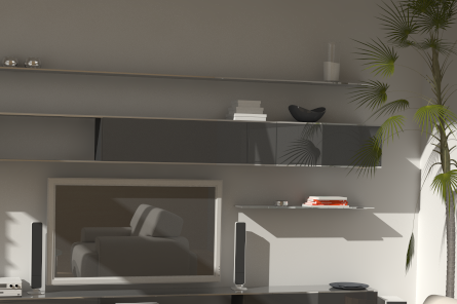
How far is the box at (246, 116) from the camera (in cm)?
645.7
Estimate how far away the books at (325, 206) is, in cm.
667.1
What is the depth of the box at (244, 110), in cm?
645.6
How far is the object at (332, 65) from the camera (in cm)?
665.8
